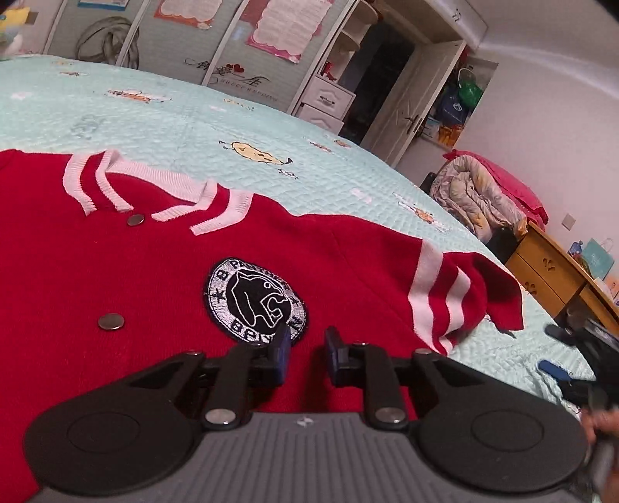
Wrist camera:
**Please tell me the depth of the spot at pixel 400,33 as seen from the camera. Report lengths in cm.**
Somewhere near 226.9 cm.

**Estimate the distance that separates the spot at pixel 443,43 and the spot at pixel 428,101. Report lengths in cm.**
Roughly 82.2 cm.

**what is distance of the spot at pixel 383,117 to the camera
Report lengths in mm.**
Depth: 2775 mm.

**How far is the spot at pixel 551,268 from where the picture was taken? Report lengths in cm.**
The camera is 101.5 cm from the spot at pixel 551,268.

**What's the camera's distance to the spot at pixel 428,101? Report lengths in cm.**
Roughly 212.5 cm from the viewpoint.

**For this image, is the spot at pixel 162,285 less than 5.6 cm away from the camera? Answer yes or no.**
No.

